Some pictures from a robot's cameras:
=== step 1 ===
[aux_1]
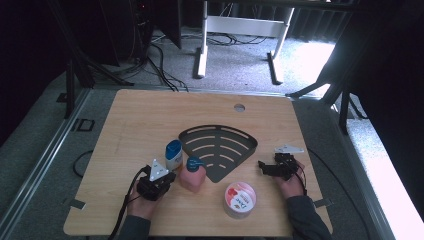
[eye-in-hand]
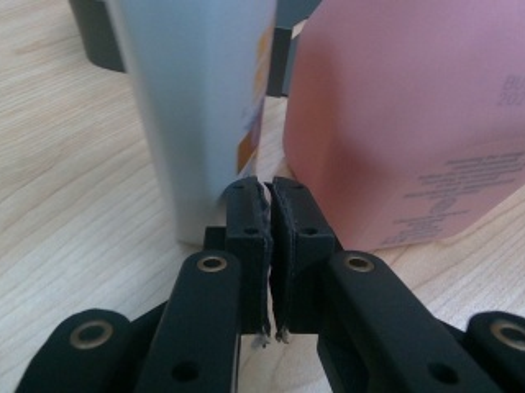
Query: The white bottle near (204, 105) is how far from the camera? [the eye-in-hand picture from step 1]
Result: 8.7 cm
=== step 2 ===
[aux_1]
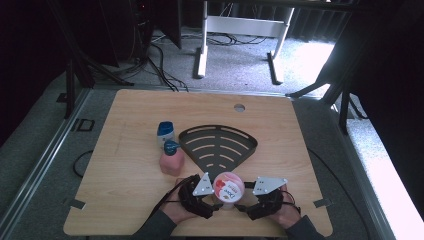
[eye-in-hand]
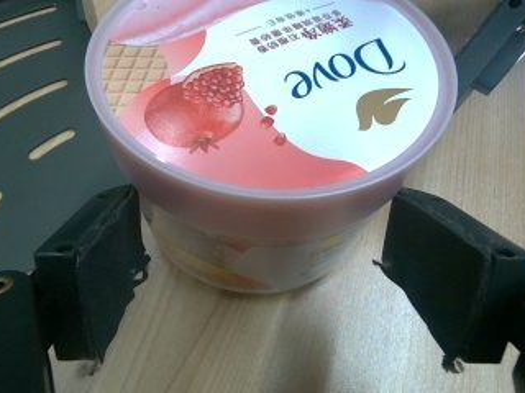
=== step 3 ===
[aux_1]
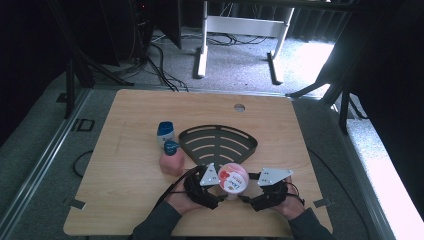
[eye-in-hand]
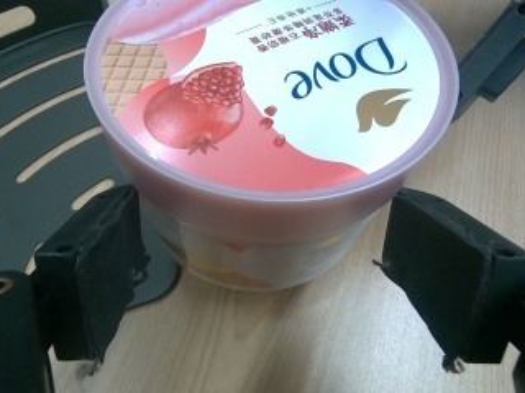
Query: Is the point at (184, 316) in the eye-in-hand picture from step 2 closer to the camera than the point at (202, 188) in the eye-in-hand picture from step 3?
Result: no
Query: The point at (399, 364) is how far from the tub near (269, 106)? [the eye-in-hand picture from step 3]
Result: 12.4 cm
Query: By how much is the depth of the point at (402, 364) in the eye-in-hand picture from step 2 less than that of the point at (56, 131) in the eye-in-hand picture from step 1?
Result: 4.5 cm
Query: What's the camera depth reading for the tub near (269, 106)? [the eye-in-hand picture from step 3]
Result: 7.5 cm
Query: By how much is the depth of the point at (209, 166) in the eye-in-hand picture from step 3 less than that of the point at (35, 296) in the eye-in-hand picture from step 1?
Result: 5.9 cm
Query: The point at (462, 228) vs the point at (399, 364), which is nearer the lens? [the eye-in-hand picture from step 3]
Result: the point at (462, 228)
